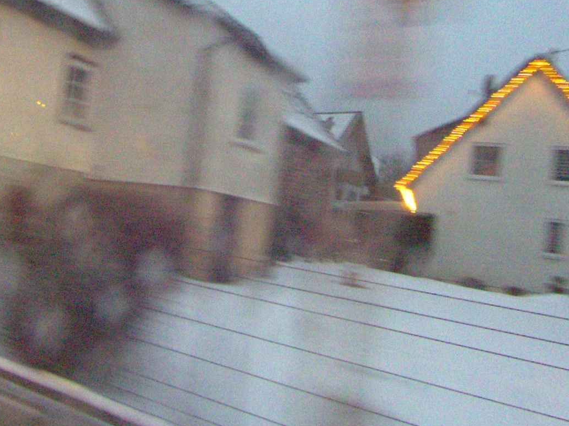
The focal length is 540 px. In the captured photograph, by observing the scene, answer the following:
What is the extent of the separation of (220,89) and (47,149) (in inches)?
143

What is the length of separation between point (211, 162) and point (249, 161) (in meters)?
1.45

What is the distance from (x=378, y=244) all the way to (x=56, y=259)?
2.33 m

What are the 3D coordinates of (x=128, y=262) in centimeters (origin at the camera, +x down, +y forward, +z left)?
(32, 350, 104)

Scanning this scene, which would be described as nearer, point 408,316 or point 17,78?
point 408,316

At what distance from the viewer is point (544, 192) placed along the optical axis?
2220cm

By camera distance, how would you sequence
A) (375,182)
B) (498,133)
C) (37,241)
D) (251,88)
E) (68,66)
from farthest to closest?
(498,133), (251,88), (68,66), (37,241), (375,182)

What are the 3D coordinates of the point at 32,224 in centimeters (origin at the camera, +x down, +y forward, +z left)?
(8, 384, 189)

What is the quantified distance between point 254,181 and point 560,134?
49.9ft

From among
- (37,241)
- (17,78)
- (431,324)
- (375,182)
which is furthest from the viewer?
(17,78)

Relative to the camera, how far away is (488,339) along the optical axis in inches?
315

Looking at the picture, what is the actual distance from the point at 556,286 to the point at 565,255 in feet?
8.75

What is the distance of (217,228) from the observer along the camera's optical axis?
10711 millimetres

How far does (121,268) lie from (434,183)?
2086 cm

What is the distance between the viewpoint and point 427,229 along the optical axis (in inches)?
818

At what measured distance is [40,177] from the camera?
1013 cm

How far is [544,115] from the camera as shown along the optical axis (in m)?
22.4

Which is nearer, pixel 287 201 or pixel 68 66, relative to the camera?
pixel 68 66

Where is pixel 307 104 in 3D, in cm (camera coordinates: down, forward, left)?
(-455, 2404, -91)

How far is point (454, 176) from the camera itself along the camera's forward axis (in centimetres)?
2297

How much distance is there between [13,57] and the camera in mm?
9396

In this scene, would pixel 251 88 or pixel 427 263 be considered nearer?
pixel 251 88

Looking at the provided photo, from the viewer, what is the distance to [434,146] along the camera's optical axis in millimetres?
22996
